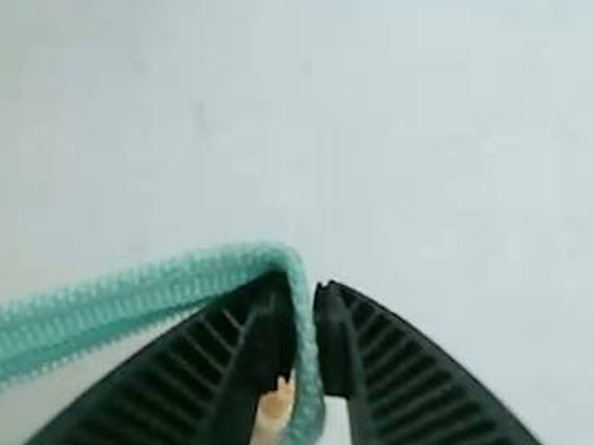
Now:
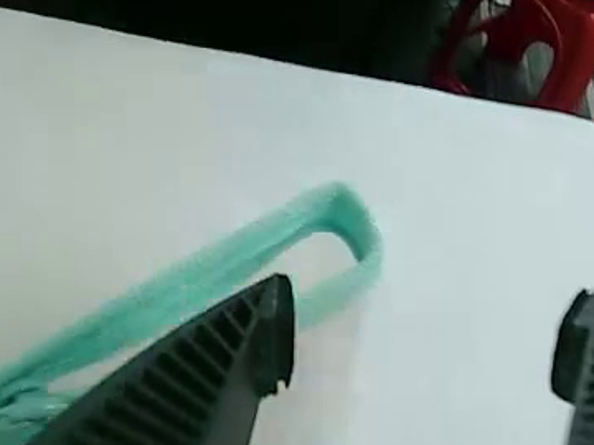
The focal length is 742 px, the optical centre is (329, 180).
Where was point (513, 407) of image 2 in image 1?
[474, 216]
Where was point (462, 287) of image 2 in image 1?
[388, 80]
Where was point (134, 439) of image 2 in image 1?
on the gripper
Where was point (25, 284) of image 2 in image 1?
out of view
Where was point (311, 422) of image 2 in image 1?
hidden
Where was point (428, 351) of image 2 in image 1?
[356, 173]
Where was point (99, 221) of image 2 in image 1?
out of view
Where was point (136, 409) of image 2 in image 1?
on the gripper
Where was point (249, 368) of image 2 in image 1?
on the gripper
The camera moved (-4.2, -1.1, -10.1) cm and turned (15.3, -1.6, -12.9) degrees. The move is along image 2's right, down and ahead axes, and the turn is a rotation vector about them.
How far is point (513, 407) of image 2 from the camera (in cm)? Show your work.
Same point in image 1: (474, 216)
Lens distortion: small
With the camera's turn undone = (474, 216) rotated by (-15.3, 1.6, 12.9) degrees = (469, 458)
Parallax in y = 458 − 407 = 51 px
Pixels from centre = 458 − 180 = 278 px
Depth = (focal length × move down − pixels from centre × move ahead) / parallax = (742 × (-1.1) − 278 × (-10.1)) / 51 = (-816.2 − (-2807.8)) / 51 = 1991.6 / 51 = 39.1 cm
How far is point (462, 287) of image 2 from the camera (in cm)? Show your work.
Same point in image 1: (388, 80)
Lens distortion: small
With the camera's turn undone = (388, 80) rotated by (-15.3, 1.6, 12.9) degrees = (408, 296)
Parallax in x = 408 − 462 = -54 px
Pixels from centre = 408 − 329 = 79 px
Depth = (focal length × move right − pixels from centre × move ahead) / parallax = (742 × (-4.2) − 79 × (-10.1)) / (-54) = (-3116.4 − (-797.9)) / (-54) = -2318.5 / (-54) = 42.9 cm
